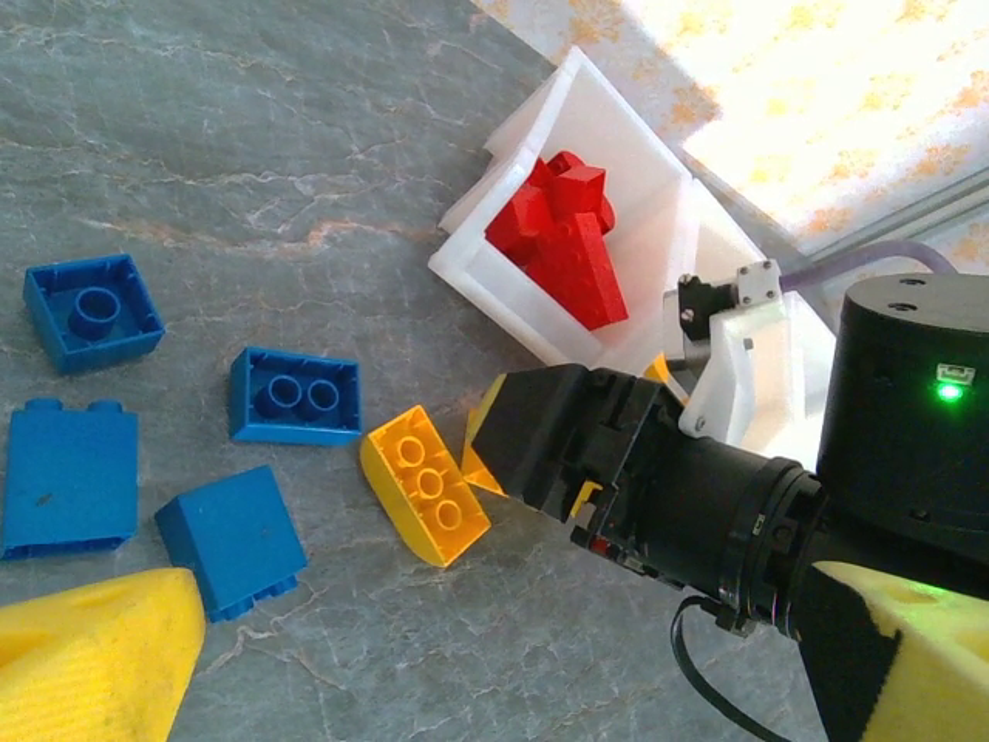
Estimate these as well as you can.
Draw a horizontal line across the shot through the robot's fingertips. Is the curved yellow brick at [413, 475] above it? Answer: Yes
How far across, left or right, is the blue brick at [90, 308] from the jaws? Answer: Left 14.0 centimetres
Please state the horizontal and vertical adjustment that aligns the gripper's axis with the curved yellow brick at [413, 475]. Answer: Left 3.5 centimetres and down 8.2 centimetres
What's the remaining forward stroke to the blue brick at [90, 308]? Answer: Approximately 12.5 centimetres
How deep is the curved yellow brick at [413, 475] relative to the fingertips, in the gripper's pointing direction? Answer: Approximately 14.7 centimetres
